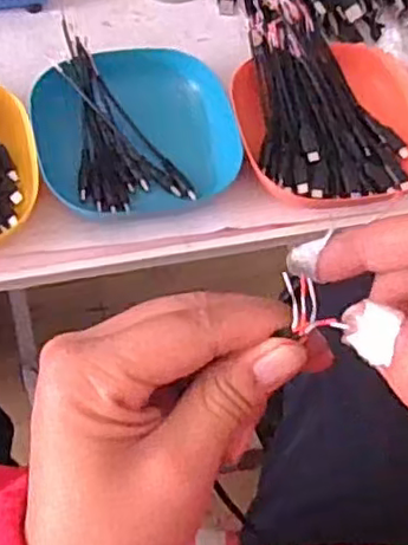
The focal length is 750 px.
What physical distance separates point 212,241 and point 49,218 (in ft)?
0.357

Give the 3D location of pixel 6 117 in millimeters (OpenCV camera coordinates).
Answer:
(-136, -107, 505)

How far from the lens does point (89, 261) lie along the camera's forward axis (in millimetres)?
486

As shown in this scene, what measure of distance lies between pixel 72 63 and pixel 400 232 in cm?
37.0

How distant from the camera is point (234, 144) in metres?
0.507

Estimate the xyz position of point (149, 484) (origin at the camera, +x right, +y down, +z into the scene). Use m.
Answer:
(-0.016, 0.064, 0.225)

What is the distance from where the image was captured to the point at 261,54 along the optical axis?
1.774 feet

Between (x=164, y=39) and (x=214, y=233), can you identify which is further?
(x=164, y=39)

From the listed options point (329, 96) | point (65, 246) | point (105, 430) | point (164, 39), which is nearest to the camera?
point (105, 430)

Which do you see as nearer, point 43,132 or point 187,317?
point 187,317

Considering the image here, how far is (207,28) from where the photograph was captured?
59.5 centimetres

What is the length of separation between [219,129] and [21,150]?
5.38 inches

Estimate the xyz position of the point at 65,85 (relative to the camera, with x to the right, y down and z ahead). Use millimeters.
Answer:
(-97, -131, 516)

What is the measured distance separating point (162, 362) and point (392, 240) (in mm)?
77

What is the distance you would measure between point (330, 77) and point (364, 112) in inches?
1.41

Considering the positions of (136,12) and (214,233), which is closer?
(214,233)

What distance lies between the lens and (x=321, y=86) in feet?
1.751

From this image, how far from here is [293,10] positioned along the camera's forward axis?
21.53 inches

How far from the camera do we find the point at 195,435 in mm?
233

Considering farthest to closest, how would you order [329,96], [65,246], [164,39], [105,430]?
[164,39], [329,96], [65,246], [105,430]

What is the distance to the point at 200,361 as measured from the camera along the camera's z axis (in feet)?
0.758

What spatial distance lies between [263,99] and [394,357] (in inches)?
13.64

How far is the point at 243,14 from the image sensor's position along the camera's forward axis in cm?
60.1
